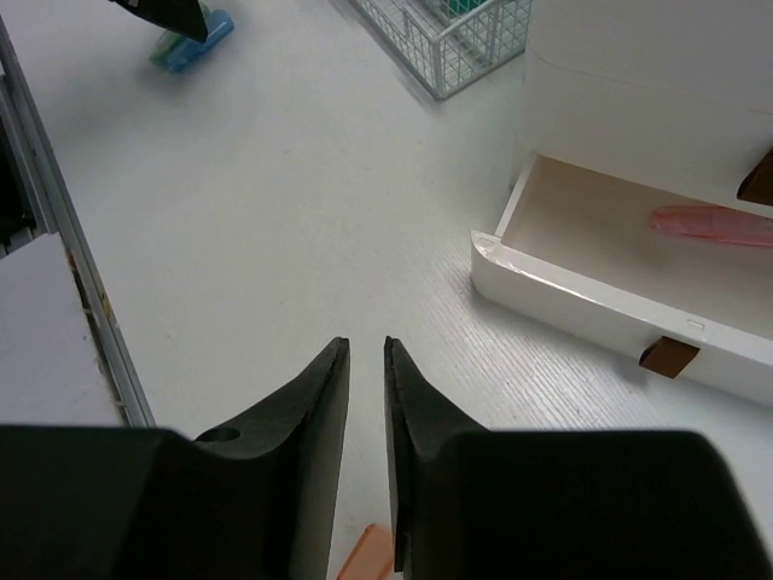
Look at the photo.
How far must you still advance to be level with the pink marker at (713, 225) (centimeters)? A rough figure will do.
16 cm

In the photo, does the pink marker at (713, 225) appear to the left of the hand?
no

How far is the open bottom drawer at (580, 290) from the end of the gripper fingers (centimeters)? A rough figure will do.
17 cm

